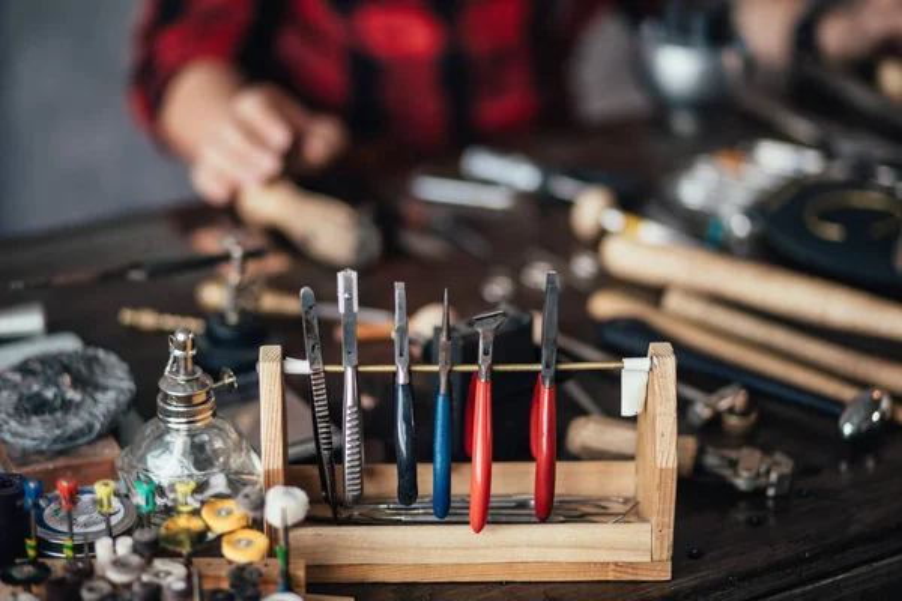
Compute the depth of the long metal tweezers located at (319, 401) in camera coordinates. 42 inches.
If I drew a straight line from the long metal tweezers located at (319, 401) to the blue handled tool located at (442, 421), how long would it be? 3 inches.
How far does the blue handled tool located at (442, 421) lie from the point of view of this shot? 41 inches.
Say whether the spot at pixel (898, 307) sits closer to the lens than the wooden tool stand located at (498, 541) does. Answer yes or no. No.
In this image, is the spot at pixel (200, 407) over 70 inches away from the camera? Answer yes or no. No.
Give me the depth of the spot at pixel (62, 427). 44 inches.
What's the distance to the spot at pixel (176, 456) from the camera position? 42 inches.
